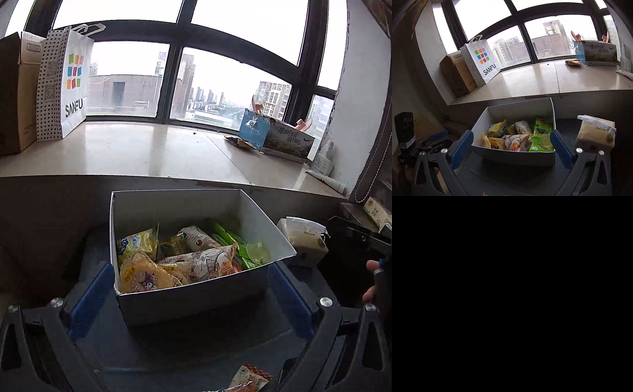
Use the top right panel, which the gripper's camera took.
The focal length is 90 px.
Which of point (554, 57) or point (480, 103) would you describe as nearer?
point (480, 103)

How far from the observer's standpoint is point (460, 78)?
2.171 ft

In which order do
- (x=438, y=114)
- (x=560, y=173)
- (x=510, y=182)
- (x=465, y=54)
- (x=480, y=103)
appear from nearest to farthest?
(x=560, y=173)
(x=510, y=182)
(x=480, y=103)
(x=465, y=54)
(x=438, y=114)

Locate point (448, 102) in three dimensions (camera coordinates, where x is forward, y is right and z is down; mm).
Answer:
(764, -611, -13)

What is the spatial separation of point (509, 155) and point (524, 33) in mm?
865

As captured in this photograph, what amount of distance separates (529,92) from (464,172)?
0.458m

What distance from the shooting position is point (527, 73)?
60.3cm

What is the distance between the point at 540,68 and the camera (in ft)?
1.972

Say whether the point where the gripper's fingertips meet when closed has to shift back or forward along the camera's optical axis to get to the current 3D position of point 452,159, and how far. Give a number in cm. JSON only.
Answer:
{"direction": "back", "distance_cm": 7.1}

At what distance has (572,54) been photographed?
1.974 ft

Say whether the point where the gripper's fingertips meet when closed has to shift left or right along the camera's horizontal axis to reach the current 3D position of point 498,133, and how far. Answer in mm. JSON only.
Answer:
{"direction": "left", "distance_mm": 50}

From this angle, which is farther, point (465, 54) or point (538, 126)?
point (465, 54)

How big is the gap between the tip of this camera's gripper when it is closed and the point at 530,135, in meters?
0.175

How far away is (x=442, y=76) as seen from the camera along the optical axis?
69.1 cm

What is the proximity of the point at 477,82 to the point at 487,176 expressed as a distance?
71.9cm

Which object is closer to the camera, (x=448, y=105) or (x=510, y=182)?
(x=510, y=182)

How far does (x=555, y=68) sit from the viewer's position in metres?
0.498

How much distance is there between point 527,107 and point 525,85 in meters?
0.130

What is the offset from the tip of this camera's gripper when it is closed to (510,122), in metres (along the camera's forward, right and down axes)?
(0.304, 0.000, 0.050)

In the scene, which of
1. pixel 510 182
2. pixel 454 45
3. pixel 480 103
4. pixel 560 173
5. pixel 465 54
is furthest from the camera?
pixel 454 45

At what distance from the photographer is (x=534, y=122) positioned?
1.267ft

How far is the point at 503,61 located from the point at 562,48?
2.011 ft

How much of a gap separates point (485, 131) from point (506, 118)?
115 mm

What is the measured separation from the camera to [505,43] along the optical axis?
0.775 m

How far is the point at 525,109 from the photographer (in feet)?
1.214

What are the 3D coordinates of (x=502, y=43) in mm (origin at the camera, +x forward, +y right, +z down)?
(781, -83, -609)

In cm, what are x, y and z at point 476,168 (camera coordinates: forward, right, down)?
(30.0, -14.4, 26.8)
